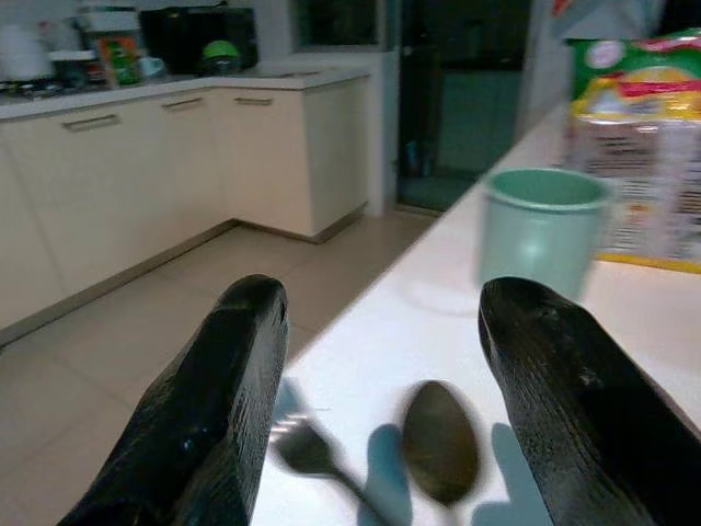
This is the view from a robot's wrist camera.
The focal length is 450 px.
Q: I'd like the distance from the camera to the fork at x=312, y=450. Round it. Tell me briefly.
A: Depth: 20 centimetres.
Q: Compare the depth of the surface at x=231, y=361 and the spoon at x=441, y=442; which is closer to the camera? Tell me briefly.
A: That's the surface at x=231, y=361.
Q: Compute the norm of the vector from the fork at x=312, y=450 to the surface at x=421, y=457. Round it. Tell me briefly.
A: The distance is about 5 centimetres.
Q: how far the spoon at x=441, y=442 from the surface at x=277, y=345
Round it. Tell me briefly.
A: They're about 14 centimetres apart.
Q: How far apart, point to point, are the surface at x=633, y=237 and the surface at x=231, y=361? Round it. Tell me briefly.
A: 36 centimetres
